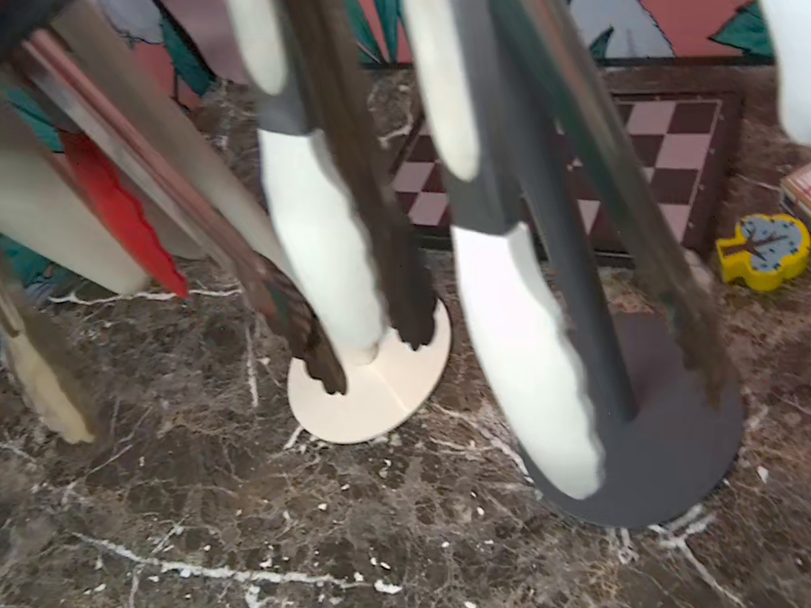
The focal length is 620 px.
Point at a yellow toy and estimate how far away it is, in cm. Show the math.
Position in the image: (762, 255)
Endpoints: (763, 214), (763, 292)
Span in the image = 292 - 214 = 78 px
Actual span ≈ 5.2 cm
Depth = focal length * actual span / span in the image = 620 * 5.2 / 78 = 41.3 cm
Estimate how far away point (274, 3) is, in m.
0.150
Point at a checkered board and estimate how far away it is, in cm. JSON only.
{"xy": [677, 125], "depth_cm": 45.7}
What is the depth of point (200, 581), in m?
0.436
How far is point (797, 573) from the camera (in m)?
0.319
